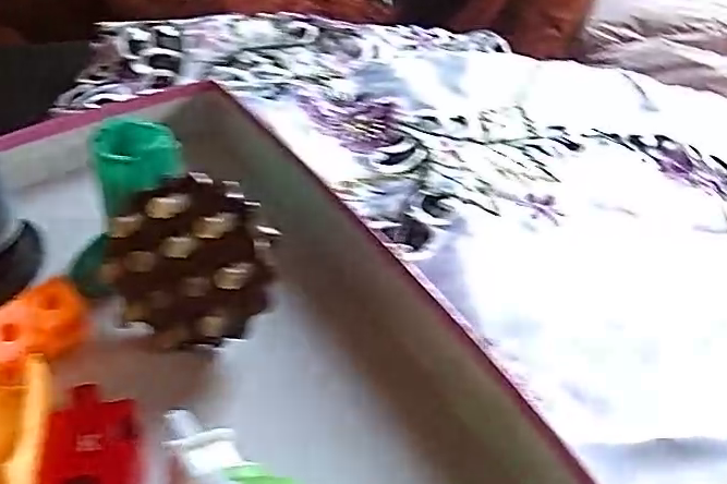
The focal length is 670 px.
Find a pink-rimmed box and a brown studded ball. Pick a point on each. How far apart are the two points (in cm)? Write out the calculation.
Pink-rimmed box: pixel (528, 432), depth: about 19.9 cm
Brown studded ball: pixel (193, 261), depth: about 22.1 cm
Gap across the image: about 12.0 cm
Depth gap = 22.1 - 19.9 = 2.2 cm
Straight-line distance = sqrt(gap across the image^2 + depth gap^2) = sqrt(12.0^2 + 2.2^2) = 12.2 cm
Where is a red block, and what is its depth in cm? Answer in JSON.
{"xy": [92, 455], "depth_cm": 19.7}
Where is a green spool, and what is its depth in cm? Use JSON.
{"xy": [136, 159], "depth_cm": 23.8}
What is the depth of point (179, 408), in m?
0.23
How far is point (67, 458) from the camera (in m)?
0.20
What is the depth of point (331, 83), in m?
0.41
